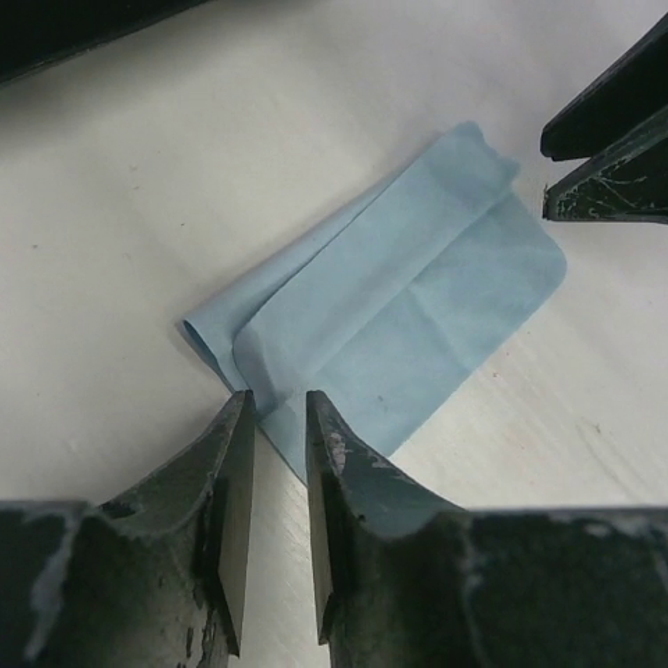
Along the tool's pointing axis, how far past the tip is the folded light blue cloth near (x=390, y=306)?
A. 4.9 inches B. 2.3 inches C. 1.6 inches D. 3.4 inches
C
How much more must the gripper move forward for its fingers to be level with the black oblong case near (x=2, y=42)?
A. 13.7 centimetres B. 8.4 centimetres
B
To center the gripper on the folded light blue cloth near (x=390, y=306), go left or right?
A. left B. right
B
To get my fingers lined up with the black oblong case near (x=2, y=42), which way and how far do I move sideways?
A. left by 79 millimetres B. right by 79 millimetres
A
